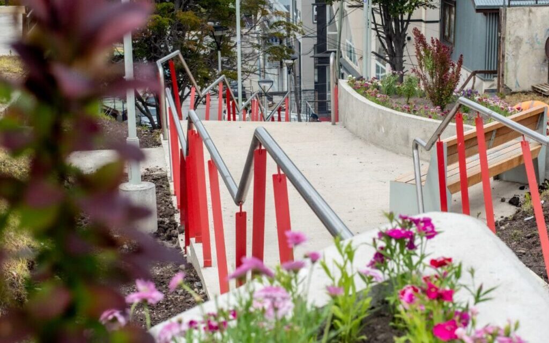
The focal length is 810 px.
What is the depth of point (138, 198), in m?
5.988
